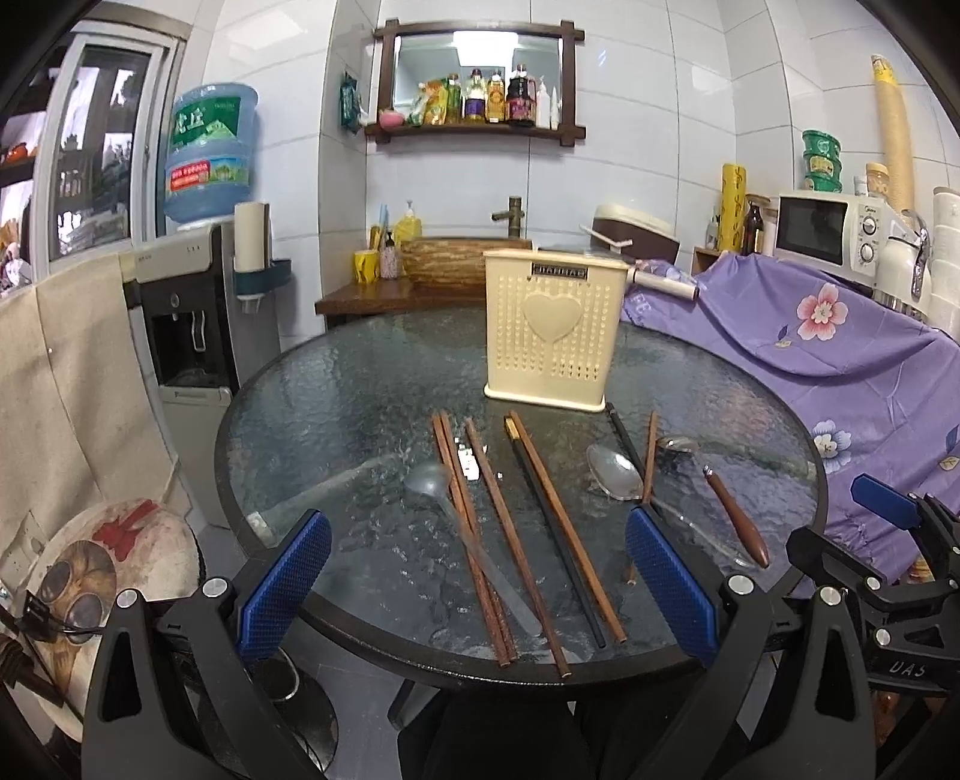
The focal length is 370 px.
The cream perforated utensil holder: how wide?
5.1 inches.
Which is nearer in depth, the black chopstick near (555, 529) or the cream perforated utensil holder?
The black chopstick.
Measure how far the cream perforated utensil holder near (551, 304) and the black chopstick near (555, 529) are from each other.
8.2 inches.
